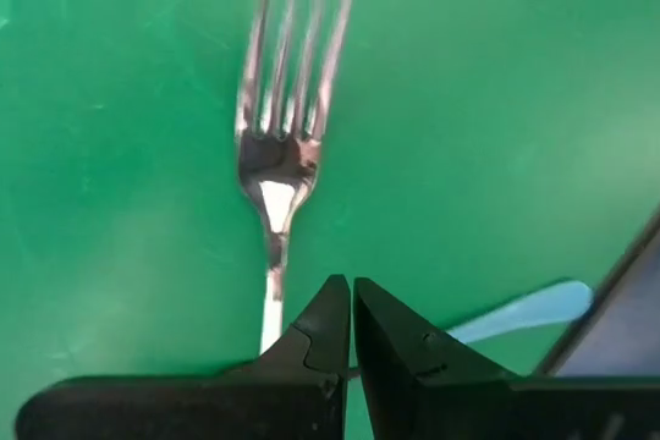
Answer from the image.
Prompt: Is the fork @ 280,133 less than 5 inches from the gripper's fingertips?
Response: Yes.

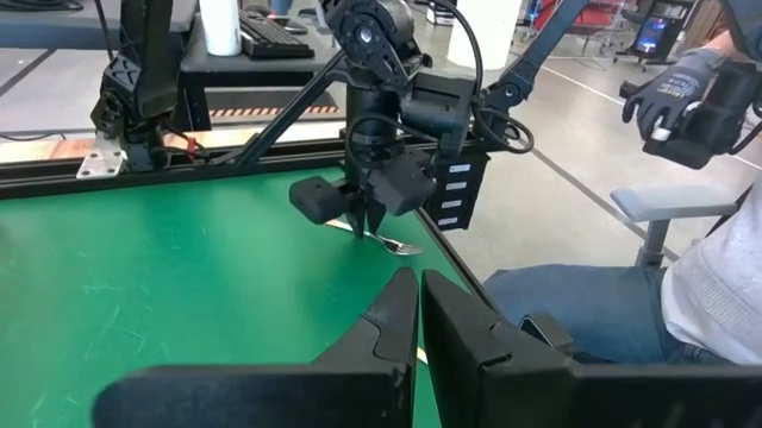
Prompt: Is the fork less than 7 inches from the gripper's fingertips?
Response: No.

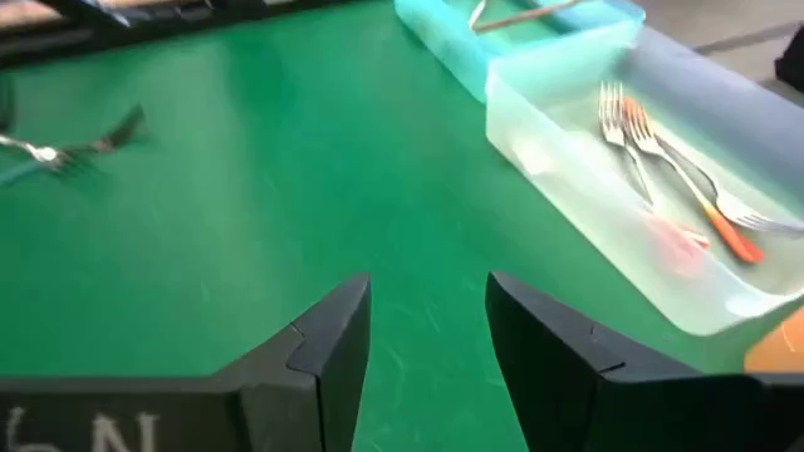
Prompt: Is the handle @ 749,252 less than 26 inches from the gripper's fingertips?
Response: Yes.

